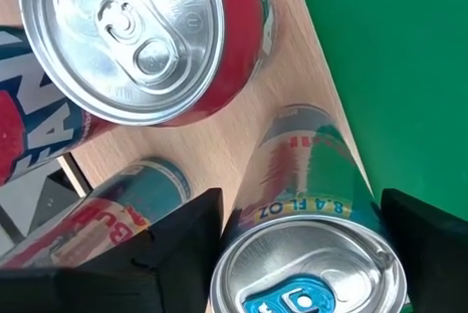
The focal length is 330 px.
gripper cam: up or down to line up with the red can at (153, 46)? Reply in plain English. Should be up.
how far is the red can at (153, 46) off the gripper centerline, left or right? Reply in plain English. My estimate is 44 mm to the left.
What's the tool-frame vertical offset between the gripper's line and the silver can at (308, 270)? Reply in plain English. Just 4 mm down.
